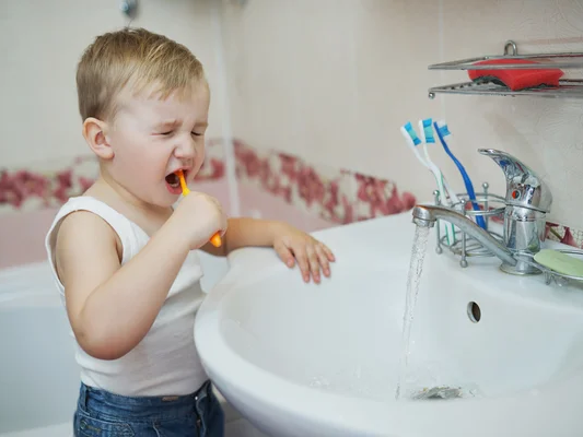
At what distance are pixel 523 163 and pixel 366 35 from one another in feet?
1.47

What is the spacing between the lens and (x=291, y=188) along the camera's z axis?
154cm

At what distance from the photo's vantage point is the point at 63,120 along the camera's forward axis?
173 cm

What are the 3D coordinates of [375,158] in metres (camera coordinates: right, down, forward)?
(0.15, -0.11, 1.14)

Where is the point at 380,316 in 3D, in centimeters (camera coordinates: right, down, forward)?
(12, 13, 86)

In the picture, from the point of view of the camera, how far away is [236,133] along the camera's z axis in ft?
6.10

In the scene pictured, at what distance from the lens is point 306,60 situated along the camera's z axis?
1.34 metres

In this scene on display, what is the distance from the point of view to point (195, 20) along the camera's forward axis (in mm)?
1804

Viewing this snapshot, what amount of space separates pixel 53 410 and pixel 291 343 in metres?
0.96

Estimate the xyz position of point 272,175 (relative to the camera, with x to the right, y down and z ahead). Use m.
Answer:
(-0.05, -0.11, 1.64)

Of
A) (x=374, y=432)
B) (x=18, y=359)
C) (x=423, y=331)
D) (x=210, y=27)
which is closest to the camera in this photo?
(x=374, y=432)

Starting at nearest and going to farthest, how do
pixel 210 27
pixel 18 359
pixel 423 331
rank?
1. pixel 423 331
2. pixel 18 359
3. pixel 210 27

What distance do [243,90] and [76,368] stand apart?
83 centimetres

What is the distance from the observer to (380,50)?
1.07 meters

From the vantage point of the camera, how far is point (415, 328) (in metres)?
0.83

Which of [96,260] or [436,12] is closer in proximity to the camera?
[96,260]

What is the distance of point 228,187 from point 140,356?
3.64ft

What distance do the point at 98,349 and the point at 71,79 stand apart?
3.90 ft

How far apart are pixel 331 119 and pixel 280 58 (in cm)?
26

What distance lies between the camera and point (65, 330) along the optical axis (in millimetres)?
1559

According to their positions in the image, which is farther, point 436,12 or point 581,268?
point 436,12

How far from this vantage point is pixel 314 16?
4.18 ft

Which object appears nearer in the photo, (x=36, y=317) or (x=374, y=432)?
(x=374, y=432)
